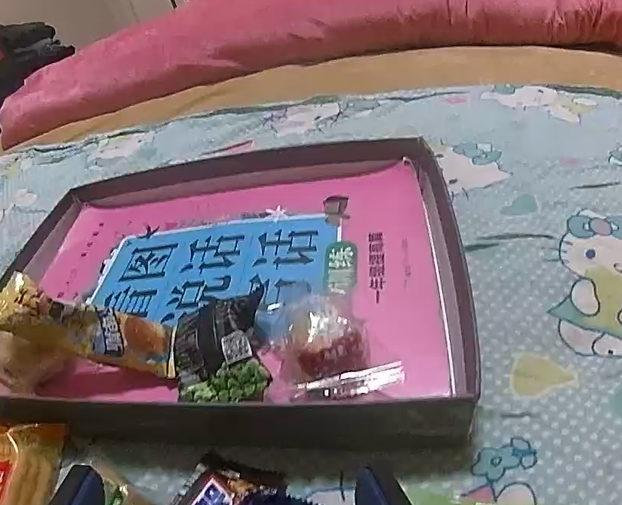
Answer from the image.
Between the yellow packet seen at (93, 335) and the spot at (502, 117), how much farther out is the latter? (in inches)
approximately 7.2 inches
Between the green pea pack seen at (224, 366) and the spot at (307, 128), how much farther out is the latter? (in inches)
approximately 9.9 inches
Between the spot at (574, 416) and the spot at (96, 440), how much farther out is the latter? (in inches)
approximately 1.3 inches
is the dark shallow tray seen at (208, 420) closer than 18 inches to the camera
yes
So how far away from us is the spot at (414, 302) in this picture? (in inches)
approximately 9.8 inches
